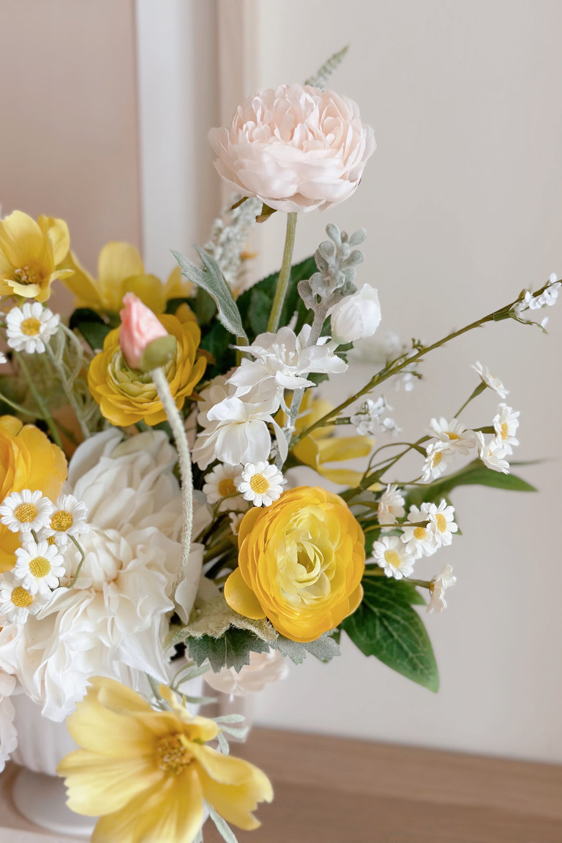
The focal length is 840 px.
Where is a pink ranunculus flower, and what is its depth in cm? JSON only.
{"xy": [295, 148], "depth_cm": 37.4}
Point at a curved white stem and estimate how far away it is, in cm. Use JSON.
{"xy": [183, 469], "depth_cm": 36.3}
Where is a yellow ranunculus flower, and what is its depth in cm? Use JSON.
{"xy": [298, 563], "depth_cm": 42.3}
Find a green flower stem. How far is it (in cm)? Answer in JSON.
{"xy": [409, 361], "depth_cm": 42.0}
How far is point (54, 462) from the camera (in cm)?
43.5
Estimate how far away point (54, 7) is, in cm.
60.3
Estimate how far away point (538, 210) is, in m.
0.58
